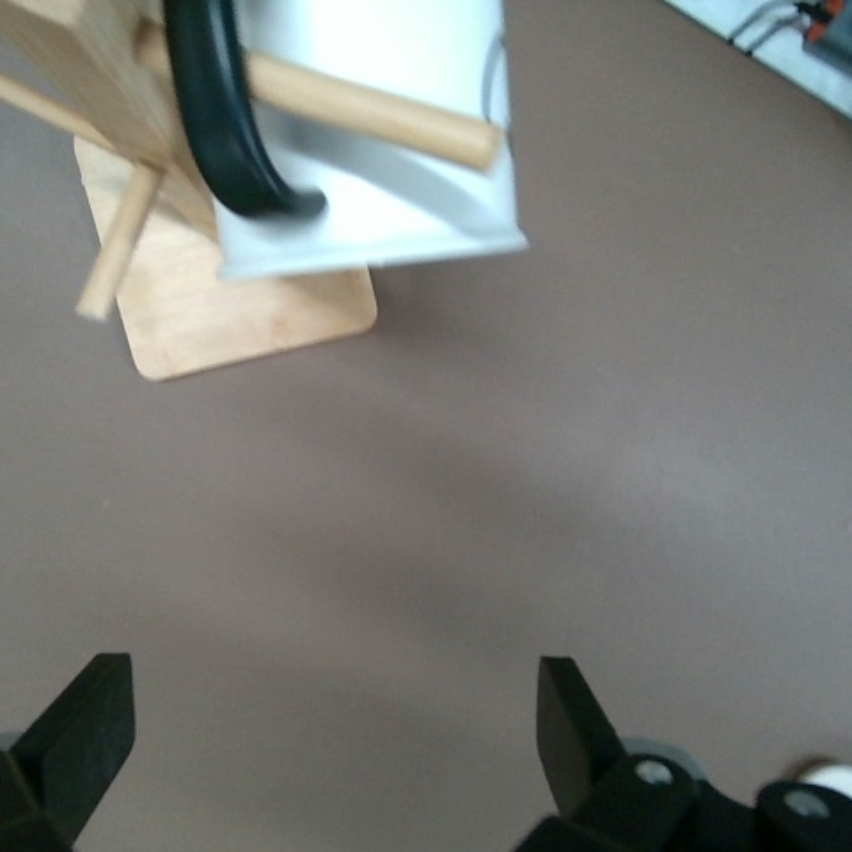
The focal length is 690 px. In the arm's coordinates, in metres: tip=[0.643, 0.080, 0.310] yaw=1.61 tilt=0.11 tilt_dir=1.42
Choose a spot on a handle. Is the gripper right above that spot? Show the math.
Handle: at (205, 52)
Where the gripper would land: (316, 475)
Gap right in the image ≈ -0.022 m
Gap up in the image ≈ 0.136 m
Image right, in the arm's axes = (cos(yaw), sin(yaw)) = (cos(1.61), sin(1.61)) = (-0.039, 0.999)
Image up, in the arm's axes = (-sin(yaw), cos(yaw)) = (-0.999, -0.039)
Move = gap right * image right + gap up * image up = -0.022 * (-0.039, 0.999) + 0.136 * (-0.999, -0.039) = (-0.135, -0.027) m
New position = tip + move = (0.643, 0.080) + (-0.135, -0.027) = (0.508, 0.053) m
Distance to move = sqrt((-0.135)^2 + (-0.027)^2) = 0.138 m
Lined up (within 0.02 m)? 0.138 >= 0.02, so no
